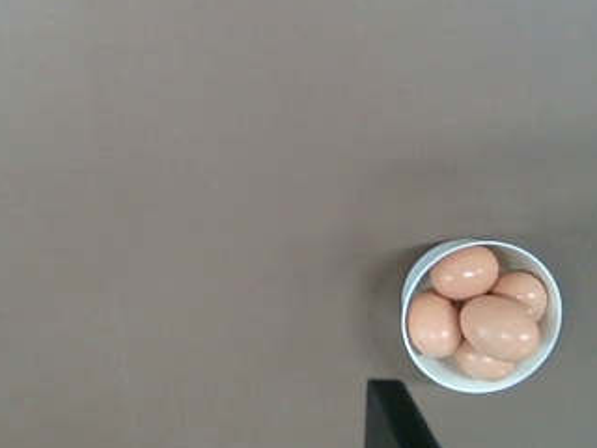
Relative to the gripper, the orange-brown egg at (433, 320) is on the right.
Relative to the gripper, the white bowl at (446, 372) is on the right.
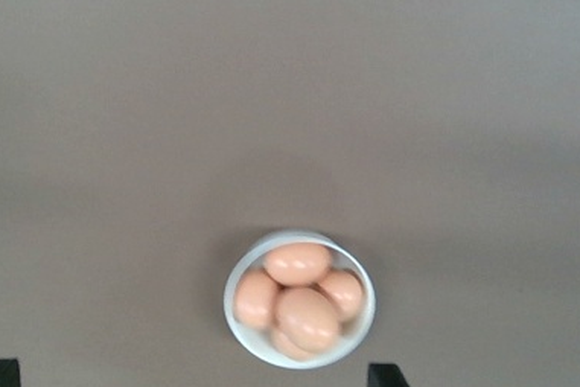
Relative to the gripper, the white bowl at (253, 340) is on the right.
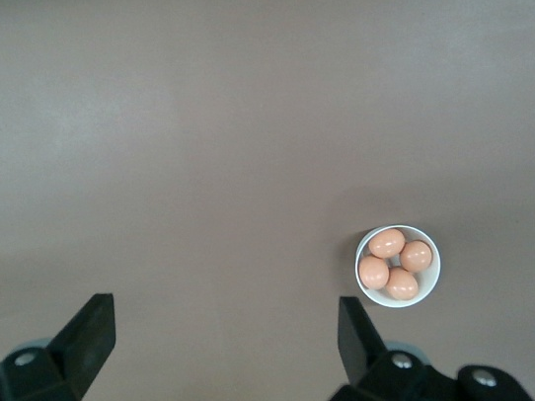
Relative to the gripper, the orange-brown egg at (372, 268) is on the right.
